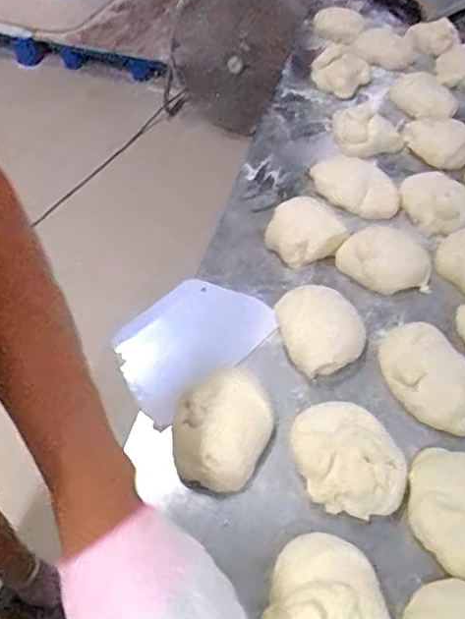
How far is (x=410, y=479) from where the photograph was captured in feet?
1.674

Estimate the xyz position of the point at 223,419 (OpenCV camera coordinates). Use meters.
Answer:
(-0.008, 0.106, 0.538)

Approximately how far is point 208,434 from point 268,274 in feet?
0.830

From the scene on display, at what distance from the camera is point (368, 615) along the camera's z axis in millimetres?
440

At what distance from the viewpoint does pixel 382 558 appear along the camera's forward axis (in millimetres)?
494

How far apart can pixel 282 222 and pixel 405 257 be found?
17.6cm

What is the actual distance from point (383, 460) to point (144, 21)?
103.60 inches

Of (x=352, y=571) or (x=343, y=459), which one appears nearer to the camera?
(x=352, y=571)

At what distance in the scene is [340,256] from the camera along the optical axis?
708mm

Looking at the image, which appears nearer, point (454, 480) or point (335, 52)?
point (454, 480)

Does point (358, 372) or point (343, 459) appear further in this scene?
point (358, 372)

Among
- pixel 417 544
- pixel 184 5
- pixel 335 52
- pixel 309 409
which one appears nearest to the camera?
pixel 417 544

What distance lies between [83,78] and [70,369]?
2590 millimetres

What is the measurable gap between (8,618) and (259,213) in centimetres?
98.4

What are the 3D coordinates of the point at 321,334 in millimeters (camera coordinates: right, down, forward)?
(101, 28, 627)

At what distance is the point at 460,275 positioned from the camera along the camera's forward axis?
72.6cm

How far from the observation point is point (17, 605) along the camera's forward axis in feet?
3.830

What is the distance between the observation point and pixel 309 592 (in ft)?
1.459

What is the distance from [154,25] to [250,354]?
240.6 cm

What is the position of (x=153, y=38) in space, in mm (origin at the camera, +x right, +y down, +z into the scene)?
(-364, -1256, 2549)

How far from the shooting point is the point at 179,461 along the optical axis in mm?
529

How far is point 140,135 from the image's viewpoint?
252.2cm

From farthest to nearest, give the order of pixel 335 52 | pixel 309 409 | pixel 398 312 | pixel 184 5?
pixel 184 5 > pixel 335 52 > pixel 398 312 > pixel 309 409
